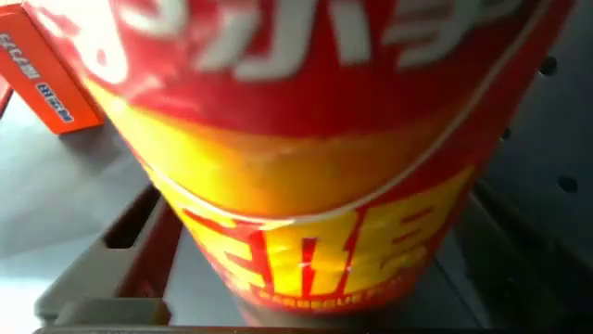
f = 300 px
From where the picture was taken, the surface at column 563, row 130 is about 85mm away.
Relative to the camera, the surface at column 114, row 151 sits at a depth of 245mm.
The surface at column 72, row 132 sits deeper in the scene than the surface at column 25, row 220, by 56mm.
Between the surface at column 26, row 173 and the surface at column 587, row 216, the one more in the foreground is the surface at column 587, row 216.
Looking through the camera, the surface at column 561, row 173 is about 89mm away.
